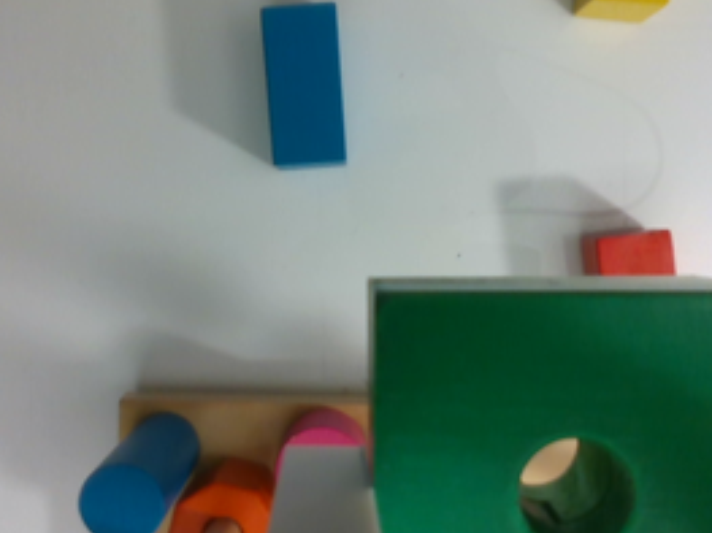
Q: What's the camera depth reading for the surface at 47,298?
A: It's 35.4cm away.
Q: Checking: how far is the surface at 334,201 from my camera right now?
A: 34.8cm.
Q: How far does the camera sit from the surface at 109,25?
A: Estimated at 34.5cm.
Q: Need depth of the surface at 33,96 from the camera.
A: Estimated at 34.8cm.
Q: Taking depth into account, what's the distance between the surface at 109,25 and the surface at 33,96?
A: It comes to 4.3cm.
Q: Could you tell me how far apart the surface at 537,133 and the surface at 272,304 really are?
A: About 13.2cm.
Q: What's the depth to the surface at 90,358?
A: The camera is 35.6cm from the surface at 90,358.
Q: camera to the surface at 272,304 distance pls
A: It's 35.2cm away.
